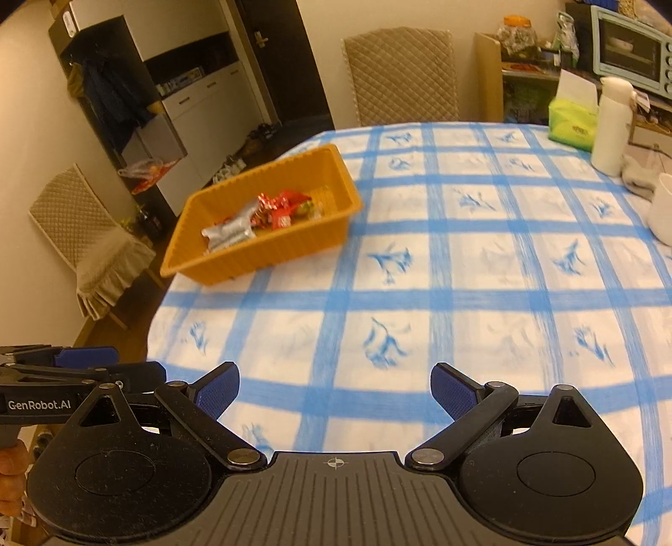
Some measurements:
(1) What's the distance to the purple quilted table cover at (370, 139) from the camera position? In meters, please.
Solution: Not in frame.
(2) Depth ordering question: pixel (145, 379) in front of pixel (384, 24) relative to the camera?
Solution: Yes.
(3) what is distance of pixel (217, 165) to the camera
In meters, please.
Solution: Approximately 2.37 m.
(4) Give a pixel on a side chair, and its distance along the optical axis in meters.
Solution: (84, 235), 1.45 m
